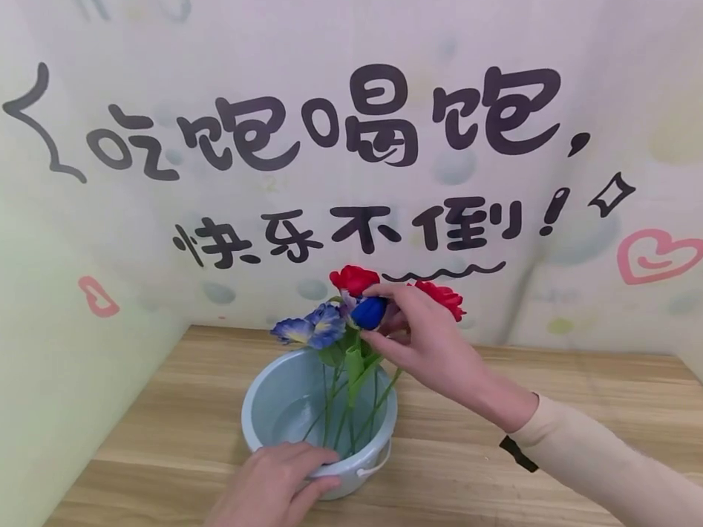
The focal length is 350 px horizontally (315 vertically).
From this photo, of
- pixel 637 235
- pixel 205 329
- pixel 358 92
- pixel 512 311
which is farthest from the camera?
pixel 205 329

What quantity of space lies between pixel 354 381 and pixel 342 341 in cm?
9.0

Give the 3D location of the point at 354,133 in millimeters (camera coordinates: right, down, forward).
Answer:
(4, -187, 461)

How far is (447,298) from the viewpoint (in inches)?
16.51

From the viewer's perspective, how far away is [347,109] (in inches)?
17.46

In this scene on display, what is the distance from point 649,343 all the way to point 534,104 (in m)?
0.57

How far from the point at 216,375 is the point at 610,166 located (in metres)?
0.73

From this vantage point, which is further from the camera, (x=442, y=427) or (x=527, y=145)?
(x=442, y=427)

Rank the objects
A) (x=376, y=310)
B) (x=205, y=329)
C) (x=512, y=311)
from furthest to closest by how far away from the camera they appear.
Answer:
(x=205, y=329), (x=512, y=311), (x=376, y=310)

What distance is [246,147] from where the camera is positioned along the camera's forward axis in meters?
0.48

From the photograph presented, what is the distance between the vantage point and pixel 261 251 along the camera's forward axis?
60.2cm

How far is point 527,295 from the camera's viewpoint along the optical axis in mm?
630

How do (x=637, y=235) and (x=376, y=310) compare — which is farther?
(x=637, y=235)

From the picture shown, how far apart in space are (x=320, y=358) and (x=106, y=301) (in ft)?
1.14

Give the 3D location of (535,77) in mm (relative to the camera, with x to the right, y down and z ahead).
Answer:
(204, -227, 385)

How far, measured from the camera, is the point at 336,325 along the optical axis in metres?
0.49

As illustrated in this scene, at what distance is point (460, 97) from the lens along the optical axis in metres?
0.41

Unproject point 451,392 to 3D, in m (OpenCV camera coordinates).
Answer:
(0.089, 0.127, 0.312)

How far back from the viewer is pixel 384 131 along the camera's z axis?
0.45m

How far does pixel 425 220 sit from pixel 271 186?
23.3 cm

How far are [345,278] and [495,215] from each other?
24.3 centimetres

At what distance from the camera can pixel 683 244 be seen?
52.1cm
